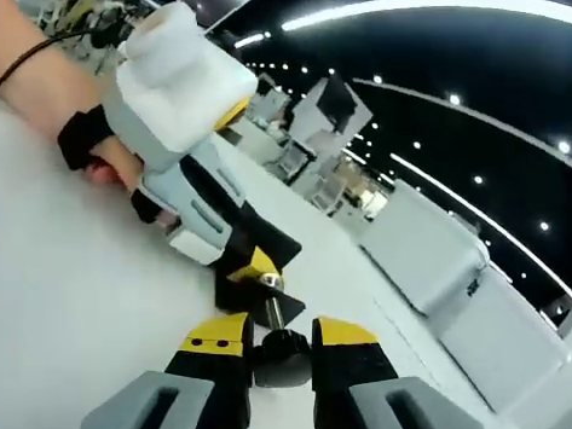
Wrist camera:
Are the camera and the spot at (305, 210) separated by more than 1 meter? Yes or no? No
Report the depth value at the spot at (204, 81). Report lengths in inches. About 4.0 inches
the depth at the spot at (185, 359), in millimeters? About 67 millimeters
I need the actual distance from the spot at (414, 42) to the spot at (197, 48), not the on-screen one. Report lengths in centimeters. About 338.0 centimeters
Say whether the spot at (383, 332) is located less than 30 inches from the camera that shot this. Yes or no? Yes
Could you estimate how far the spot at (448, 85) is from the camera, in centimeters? About 249.7 centimeters
